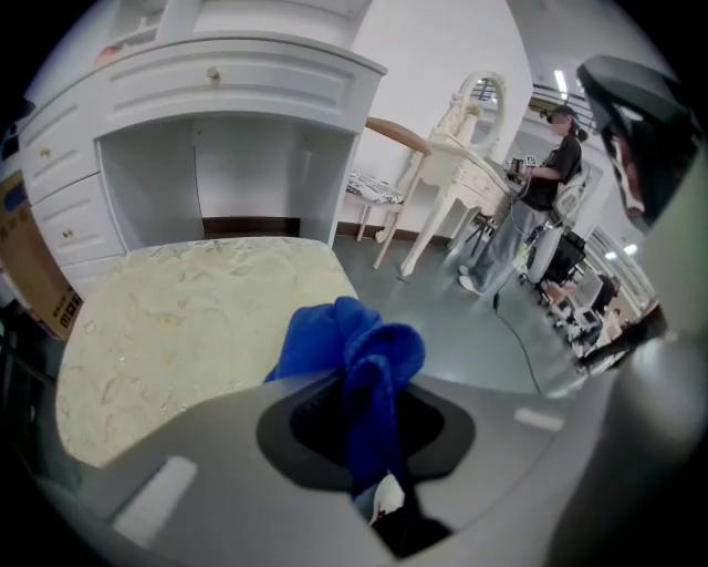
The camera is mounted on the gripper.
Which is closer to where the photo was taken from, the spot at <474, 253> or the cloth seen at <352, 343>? cloth seen at <352, 343>
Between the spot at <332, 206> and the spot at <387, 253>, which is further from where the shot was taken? spot at <387, 253>
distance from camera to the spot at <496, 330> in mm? 930
